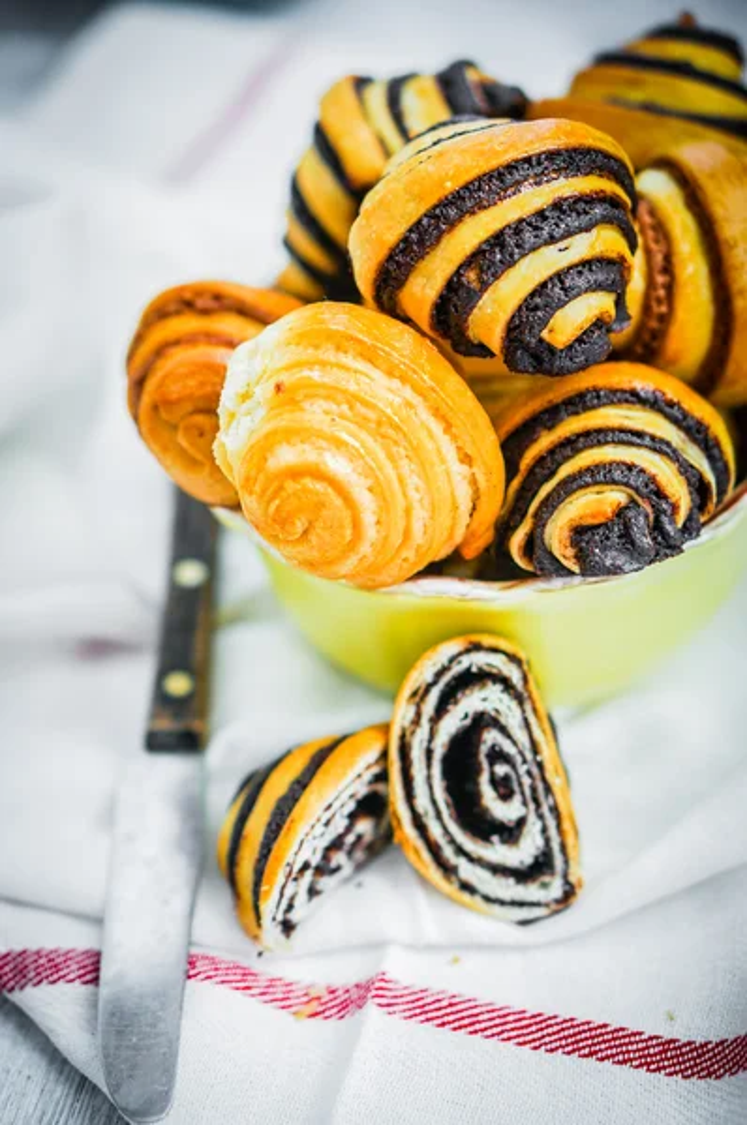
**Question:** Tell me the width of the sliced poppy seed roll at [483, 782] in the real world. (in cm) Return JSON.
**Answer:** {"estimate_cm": 4.8}

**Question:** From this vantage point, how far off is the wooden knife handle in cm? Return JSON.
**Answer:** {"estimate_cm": 54.2}

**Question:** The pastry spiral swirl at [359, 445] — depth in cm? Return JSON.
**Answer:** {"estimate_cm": 41.8}

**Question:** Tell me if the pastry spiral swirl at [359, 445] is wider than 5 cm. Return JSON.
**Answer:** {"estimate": true}

